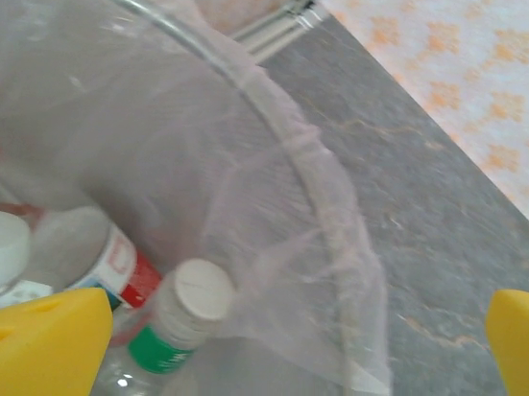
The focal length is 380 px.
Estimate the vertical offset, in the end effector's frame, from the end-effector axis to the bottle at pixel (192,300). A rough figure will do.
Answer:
The gripper should go 3 in down.
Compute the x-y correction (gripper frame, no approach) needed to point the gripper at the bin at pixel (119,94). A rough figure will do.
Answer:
Move 3 in left and 1 in up.
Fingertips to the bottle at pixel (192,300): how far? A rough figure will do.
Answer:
Around 4 in, I'd say.
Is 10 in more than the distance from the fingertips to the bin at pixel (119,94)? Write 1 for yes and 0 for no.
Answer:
1
